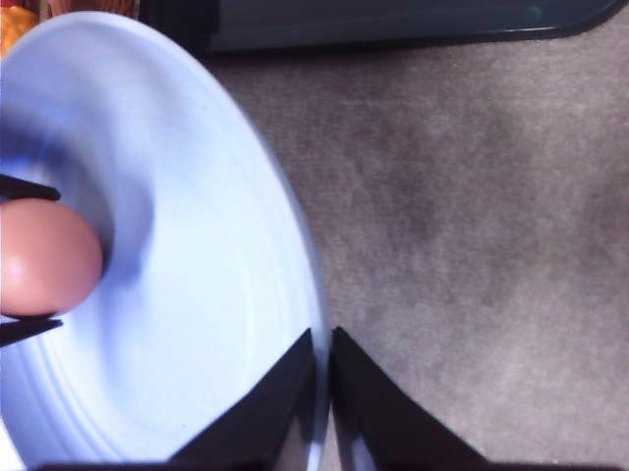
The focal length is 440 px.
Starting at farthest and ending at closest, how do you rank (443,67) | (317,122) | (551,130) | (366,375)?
(317,122)
(443,67)
(551,130)
(366,375)

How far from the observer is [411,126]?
190 millimetres

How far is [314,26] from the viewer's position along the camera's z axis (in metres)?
0.209

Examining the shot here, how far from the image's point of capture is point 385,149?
0.644 ft

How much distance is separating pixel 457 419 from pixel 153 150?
155 mm

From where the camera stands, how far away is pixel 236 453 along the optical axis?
0.219 ft

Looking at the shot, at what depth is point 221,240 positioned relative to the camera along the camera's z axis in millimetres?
153

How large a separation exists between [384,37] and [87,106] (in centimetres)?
12.1

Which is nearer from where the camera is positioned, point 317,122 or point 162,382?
point 162,382

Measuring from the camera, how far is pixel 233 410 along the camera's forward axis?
79mm

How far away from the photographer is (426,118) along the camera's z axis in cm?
18.6

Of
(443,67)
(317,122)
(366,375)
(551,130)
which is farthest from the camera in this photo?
(317,122)

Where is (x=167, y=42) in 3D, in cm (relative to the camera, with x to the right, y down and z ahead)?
(-3.9, -4.8, 11.3)

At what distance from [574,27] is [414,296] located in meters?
0.114

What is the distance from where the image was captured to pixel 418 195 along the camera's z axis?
0.188 meters

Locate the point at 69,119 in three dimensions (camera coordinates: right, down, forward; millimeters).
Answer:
(-98, -45, 173)

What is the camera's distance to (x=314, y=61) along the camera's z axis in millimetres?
218

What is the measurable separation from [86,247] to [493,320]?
15.9 cm

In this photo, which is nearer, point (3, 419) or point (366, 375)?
point (366, 375)

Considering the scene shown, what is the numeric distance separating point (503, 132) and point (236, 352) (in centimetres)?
12.7

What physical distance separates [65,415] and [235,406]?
0.154m

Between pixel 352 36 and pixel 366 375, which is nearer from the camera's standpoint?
pixel 366 375

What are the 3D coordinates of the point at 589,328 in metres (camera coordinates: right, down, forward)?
(0.091, 0.032, 0.153)
